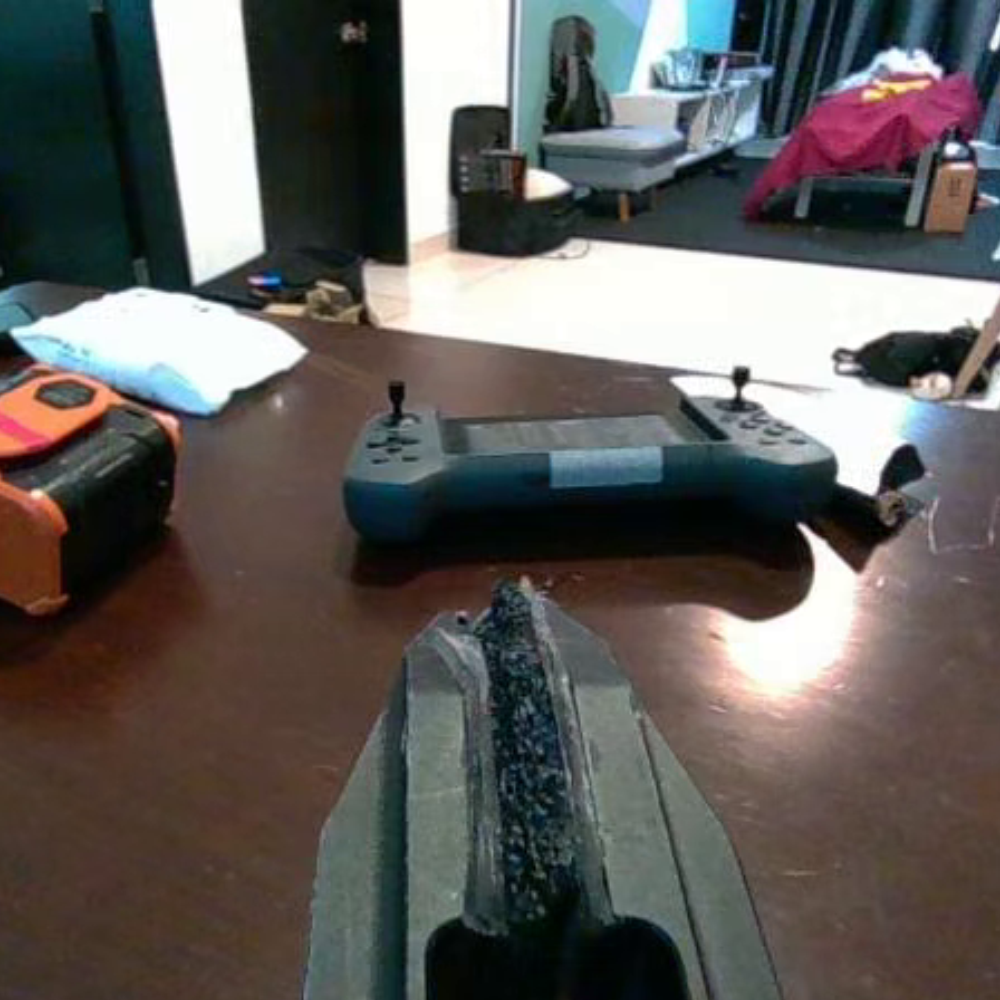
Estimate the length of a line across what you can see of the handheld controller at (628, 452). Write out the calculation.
True size ≈ 20.3 cm
Edges: (349, 464), (822, 445)
Size in the image = √((822 − 349)² + (464 − 445)²) = 473 px
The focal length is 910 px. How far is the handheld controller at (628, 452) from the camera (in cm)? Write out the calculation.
Depth = focal length × true size ÷ size in the image = 910 × 20.3 ÷ 473 = 39.1 cm
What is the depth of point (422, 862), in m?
0.069
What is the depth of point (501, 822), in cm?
7.5
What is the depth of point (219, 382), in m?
0.549
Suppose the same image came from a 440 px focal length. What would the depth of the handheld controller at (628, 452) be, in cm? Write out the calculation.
Depth = focal length × true size ÷ size in the image = 440 × 20.3 ÷ 473 = 18.9 cm
